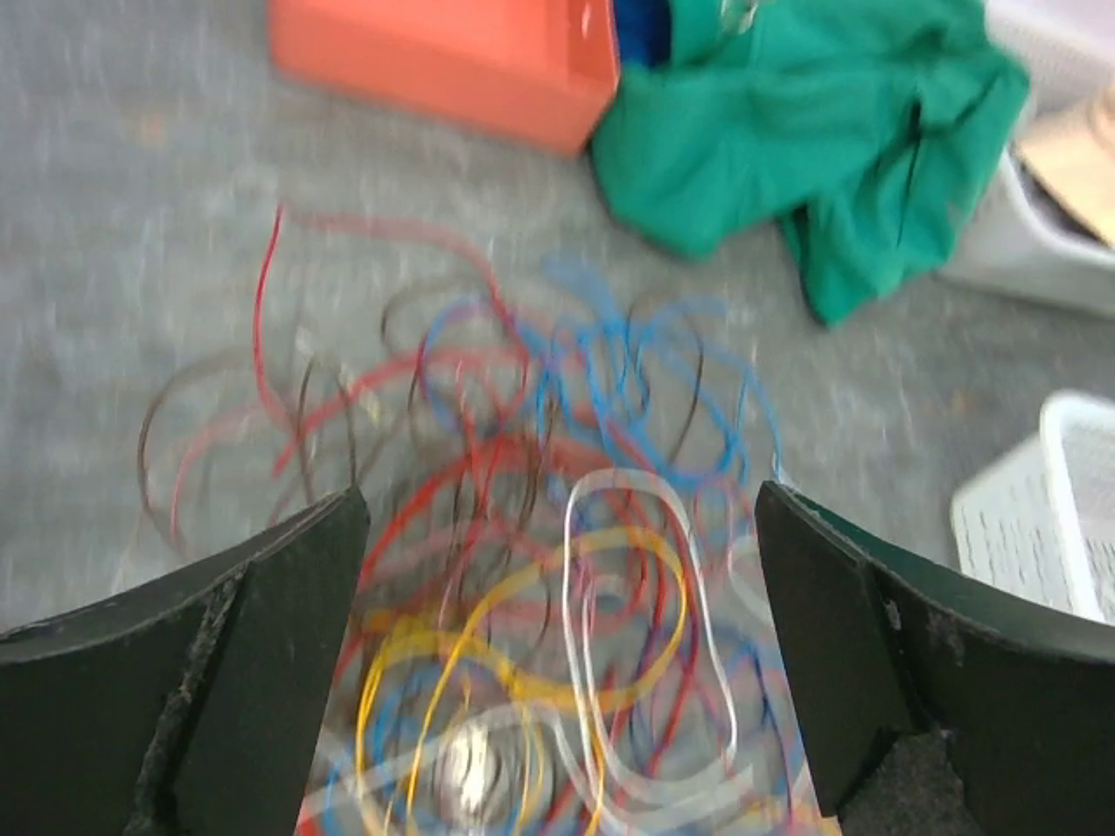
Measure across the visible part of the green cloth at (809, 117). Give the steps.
True size ≈ 23.3 cm
Edge pixels: (673, 53), (979, 197)
Size in the image = √((979 − 673)² + (197 − 53)²) = 338 px
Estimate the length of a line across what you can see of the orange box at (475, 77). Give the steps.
True size ≈ 19.2 cm
Edge pixels: (295, 77), (617, 77)
Size in the image = 617 − 295 = 322 px
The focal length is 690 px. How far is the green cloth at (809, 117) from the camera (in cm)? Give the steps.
Depth = focal length × true size ÷ size in the image = 690 × 23.3 ÷ 338 = 47.6 cm
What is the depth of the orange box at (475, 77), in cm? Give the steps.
Depth = focal length × true size ÷ size in the image = 690 × 19.2 ÷ 322 = 41.1 cm
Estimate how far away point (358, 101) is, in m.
0.412
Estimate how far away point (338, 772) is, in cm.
28.5
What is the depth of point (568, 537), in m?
0.358
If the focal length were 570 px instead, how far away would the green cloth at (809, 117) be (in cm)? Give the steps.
Depth = focal length × true size ÷ size in the image = 570 × 23.3 ÷ 338 = 39.3 cm
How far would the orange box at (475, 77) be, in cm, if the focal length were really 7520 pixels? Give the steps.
Depth = focal length × true size ÷ size in the image = 7520 × 19.2 ÷ 322 = 448.4 cm
